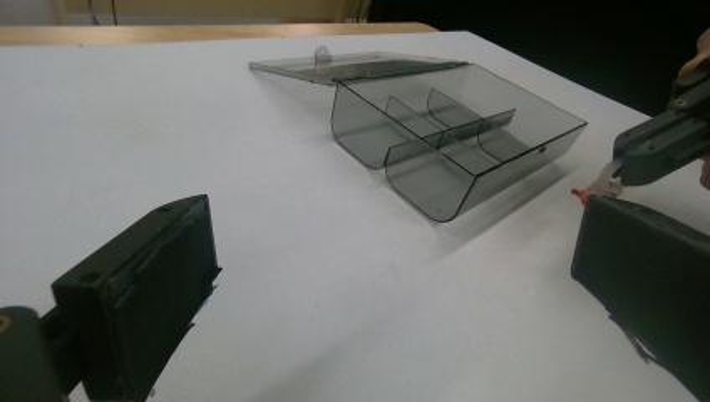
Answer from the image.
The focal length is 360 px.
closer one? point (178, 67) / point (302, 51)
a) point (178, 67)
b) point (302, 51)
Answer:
a
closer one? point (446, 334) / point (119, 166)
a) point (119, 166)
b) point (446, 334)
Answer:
b
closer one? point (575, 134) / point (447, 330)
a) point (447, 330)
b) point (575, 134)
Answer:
a
